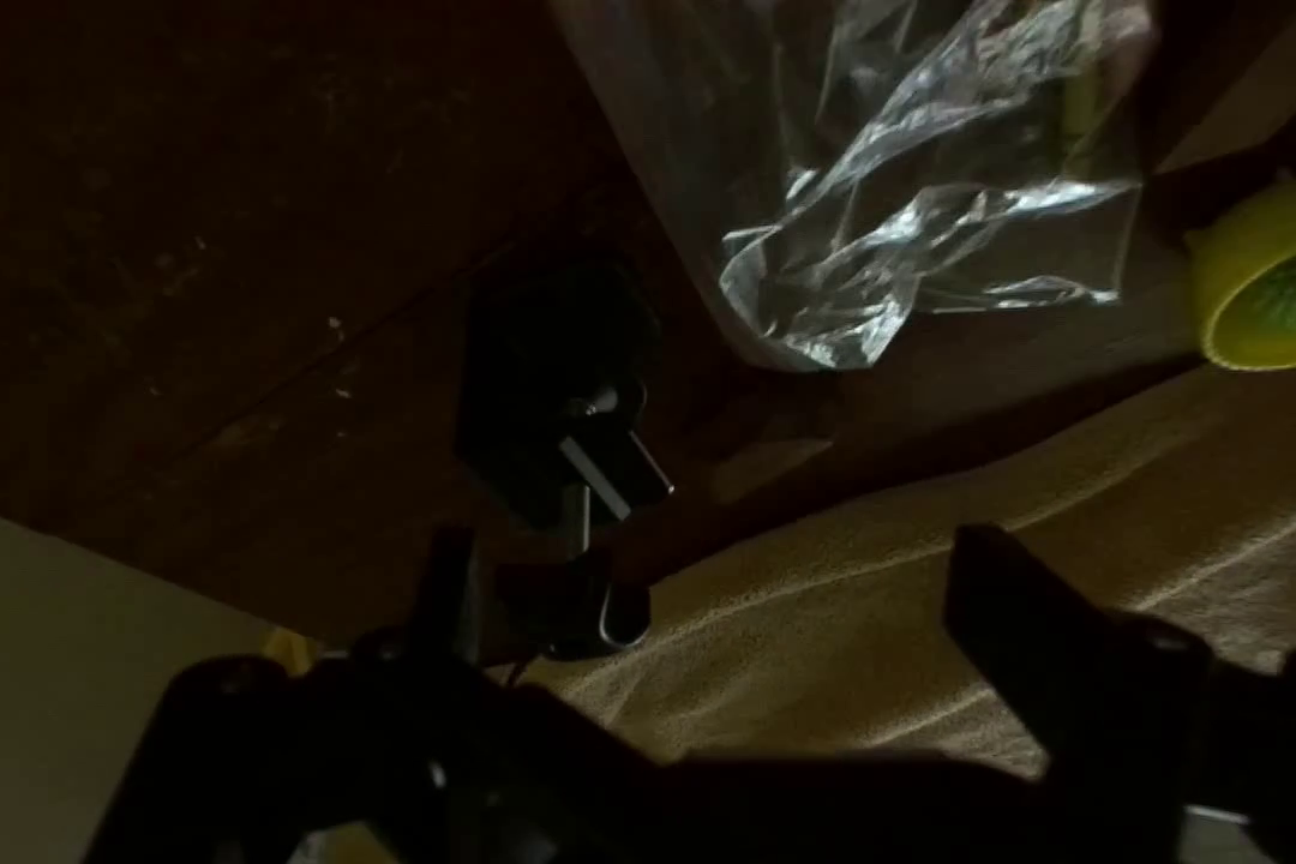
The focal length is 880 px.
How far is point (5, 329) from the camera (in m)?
0.314
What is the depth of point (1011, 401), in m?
0.340
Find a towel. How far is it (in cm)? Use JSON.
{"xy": [774, 647], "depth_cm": 49.5}
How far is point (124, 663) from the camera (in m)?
1.471
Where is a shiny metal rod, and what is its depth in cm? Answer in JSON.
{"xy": [577, 517], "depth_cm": 24.7}
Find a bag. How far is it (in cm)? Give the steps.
Pixel: (895, 216)
Endpoints: (642, 186), (1141, 186)
Size in pixels = 1141 - 642 = 499 px
Actual size ≈ 13.3 cm
Depth = focal length × actual size / size in pixels = 880 × 13.3 / 499 = 23.5 cm
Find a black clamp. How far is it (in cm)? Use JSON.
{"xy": [549, 360], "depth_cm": 27.6}
